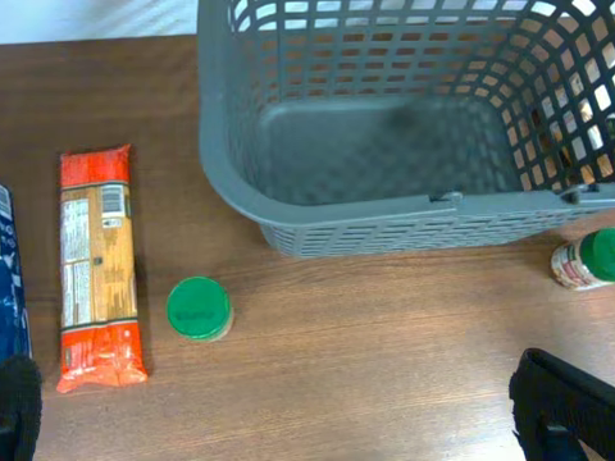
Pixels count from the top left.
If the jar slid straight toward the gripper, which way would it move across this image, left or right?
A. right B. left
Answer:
A.
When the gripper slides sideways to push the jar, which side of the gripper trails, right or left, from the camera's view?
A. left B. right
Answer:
B.
